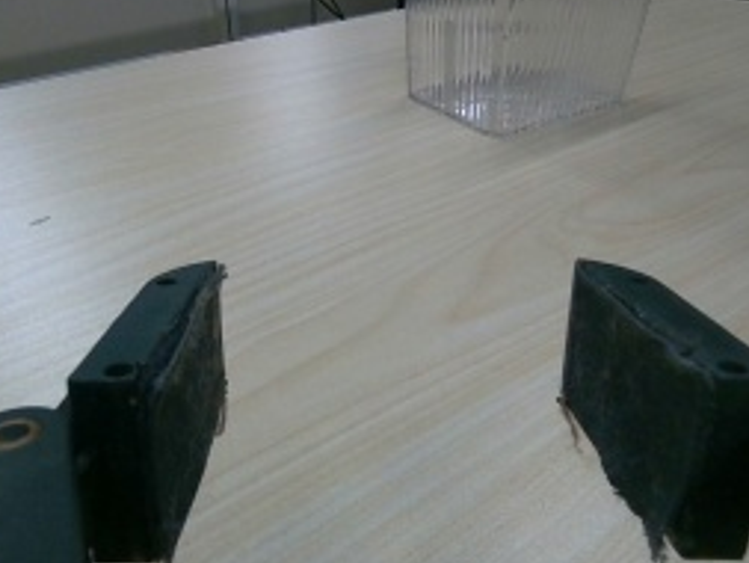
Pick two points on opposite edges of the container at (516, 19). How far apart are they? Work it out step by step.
Physical size ≈ 12.2 cm
Endpoints: (407, 19), (643, 19)
Size in the image = 643 − 407 = 236 px
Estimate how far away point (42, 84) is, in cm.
41.2
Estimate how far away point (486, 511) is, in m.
0.148
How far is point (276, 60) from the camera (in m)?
0.446
